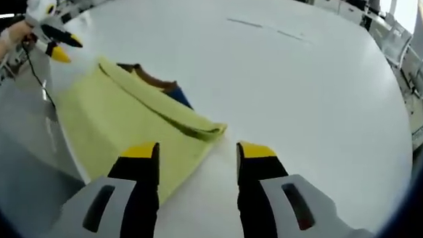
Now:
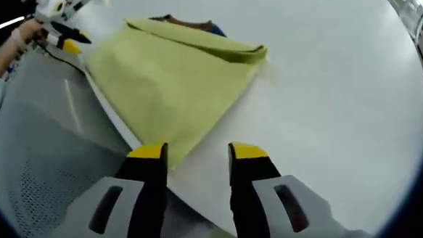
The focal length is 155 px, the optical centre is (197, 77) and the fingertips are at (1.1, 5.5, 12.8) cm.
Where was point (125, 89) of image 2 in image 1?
[88, 145]
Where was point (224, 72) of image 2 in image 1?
[180, 146]
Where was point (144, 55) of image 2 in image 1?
[108, 110]
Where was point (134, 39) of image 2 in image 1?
[102, 86]
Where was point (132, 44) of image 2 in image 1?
[99, 92]
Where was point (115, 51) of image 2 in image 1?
[82, 97]
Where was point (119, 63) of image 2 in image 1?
[84, 112]
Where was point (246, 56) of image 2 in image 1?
[202, 134]
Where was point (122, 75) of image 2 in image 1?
[87, 127]
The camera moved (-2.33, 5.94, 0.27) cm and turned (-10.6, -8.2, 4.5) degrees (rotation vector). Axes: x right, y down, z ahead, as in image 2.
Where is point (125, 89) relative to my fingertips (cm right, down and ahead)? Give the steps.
Match in image 1: (88, 145)
Lens distortion: too large to triangulate
Depth ≈ 20.3 cm
Right of the camera ≈ -10.2 cm
Down from the camera ≈ 1.8 cm
From the fingertips = (right, down, depth) - fingertips = (-10.2, 1.8, 20.3) - (1.1, 5.5, 12.8) = (-11.3, -3.7, 7.5) cm
If I closed now, would that point be between the fingertips? no
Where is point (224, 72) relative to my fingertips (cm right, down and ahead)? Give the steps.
Match in image 1: (180, 146)
Lens distortion: too large to triangulate
Depth ≈ 18.7 cm
Right of the camera = (x - centre x) × depth / focal length = (224 - 197) × 18.7 / 155 = 3.3 cm
Down from the camera = (y - centre y) × depth / focal length = (72 - 77) × 18.7 / 155 = -0.6 cm
From the fingertips = (right, down, depth) - fingertips = (3.3, -0.6, 18.7) - (1.1, 5.5, 12.8) = (2.2, -6.1, 5.9) cm
If I closed now, would that point be between the fingertips? no
